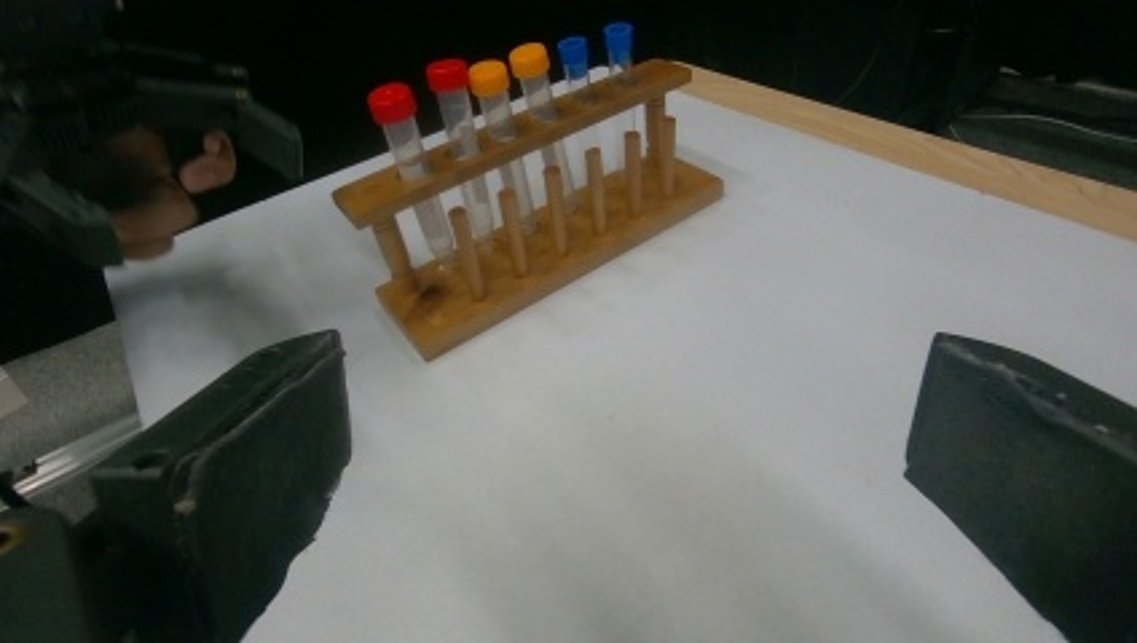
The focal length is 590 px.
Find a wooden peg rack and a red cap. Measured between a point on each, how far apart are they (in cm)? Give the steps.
Wooden peg rack: at (443, 298), depth: about 34.6 cm
Red cap: at (392, 105), depth: about 28.2 cm
Gap across the image: about 9.2 cm
Depth gap = 34.6 - 28.2 = 6.4 cm
Distance = sqrt(gap across the image^2 + depth gap^2) = sqrt(9.2^2 + 6.4^2) = 11.2 cm
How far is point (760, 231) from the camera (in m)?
0.384
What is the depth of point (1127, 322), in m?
0.292
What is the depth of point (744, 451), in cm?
26.3
